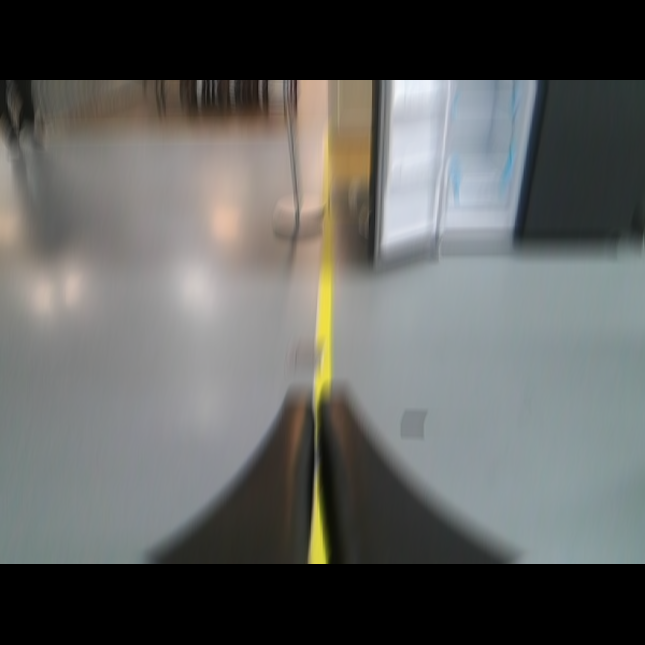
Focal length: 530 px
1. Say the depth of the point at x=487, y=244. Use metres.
2.47 meters.
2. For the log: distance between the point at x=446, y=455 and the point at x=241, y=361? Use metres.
0.71 meters.
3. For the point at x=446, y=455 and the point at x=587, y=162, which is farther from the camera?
The point at x=587, y=162.
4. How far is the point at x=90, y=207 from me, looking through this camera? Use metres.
3.18 meters.
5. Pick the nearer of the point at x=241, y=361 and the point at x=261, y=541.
The point at x=261, y=541.
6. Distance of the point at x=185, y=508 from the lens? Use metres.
1.23 meters.
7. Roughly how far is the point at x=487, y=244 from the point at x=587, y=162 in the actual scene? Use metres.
0.52 meters.
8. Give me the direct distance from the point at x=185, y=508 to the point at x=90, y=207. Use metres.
2.50 meters.
